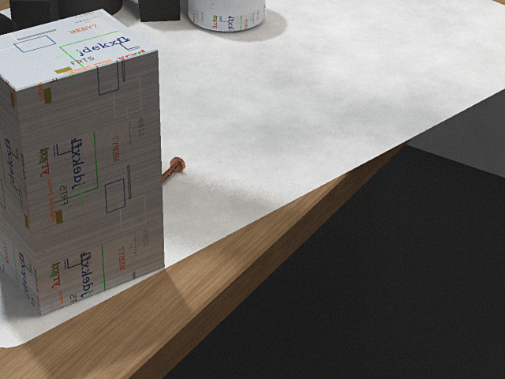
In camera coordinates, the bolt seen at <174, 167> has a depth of 834 mm.
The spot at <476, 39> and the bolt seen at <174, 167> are 360 mm apart.
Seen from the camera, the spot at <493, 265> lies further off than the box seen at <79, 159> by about 1523 mm.
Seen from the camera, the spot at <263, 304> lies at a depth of 2070 mm.
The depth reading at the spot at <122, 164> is 680 mm.
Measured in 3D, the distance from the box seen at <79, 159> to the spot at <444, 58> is 455 mm.
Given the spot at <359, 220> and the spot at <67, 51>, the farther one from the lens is the spot at <359, 220>.
